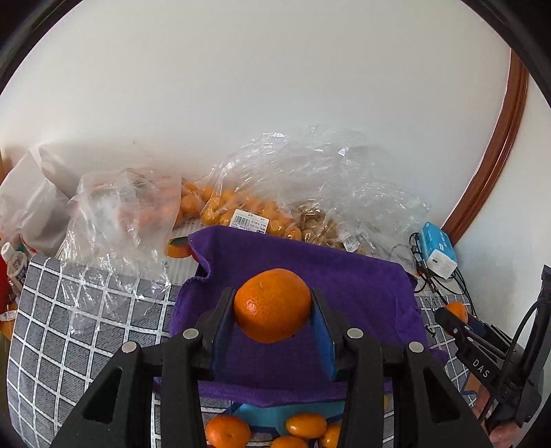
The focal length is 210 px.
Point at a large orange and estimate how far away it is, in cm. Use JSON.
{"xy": [272, 304], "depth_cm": 9.6}
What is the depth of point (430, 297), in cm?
33.8
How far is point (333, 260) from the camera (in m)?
0.315
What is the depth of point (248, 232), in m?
0.293
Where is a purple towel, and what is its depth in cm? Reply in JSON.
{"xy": [372, 291], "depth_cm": 31.2}
